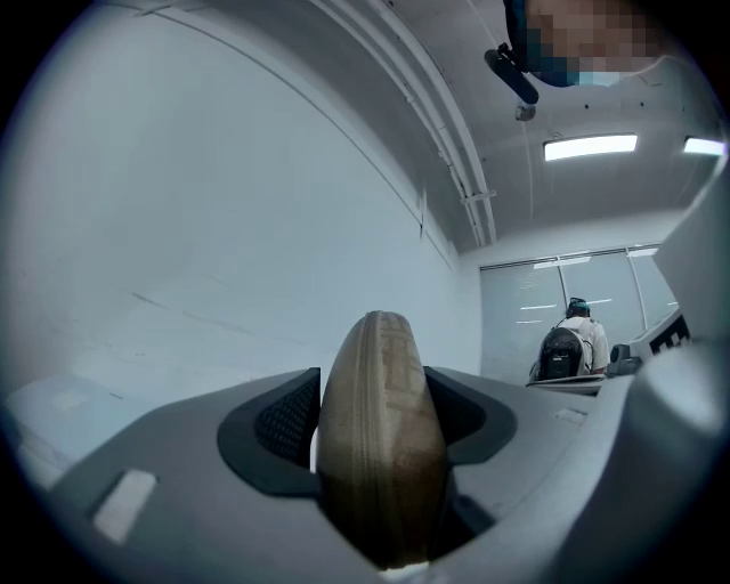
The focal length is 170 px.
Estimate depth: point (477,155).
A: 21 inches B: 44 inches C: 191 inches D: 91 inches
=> B
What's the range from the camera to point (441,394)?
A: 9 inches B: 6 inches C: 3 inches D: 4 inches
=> C
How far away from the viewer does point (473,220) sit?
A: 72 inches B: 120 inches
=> A
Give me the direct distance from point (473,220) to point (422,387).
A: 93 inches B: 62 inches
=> A
